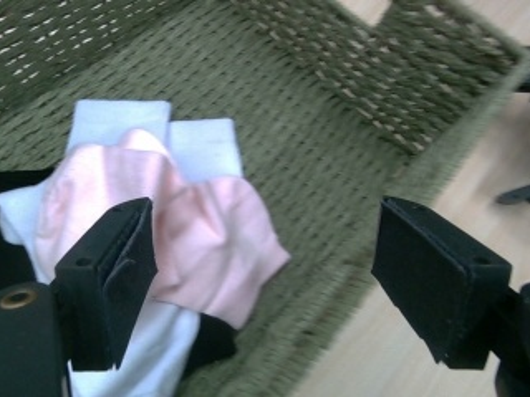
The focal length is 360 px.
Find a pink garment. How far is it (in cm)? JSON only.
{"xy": [221, 253], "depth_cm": 21.5}
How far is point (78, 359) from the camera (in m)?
0.072
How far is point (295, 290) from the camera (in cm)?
24.3
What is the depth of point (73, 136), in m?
0.254
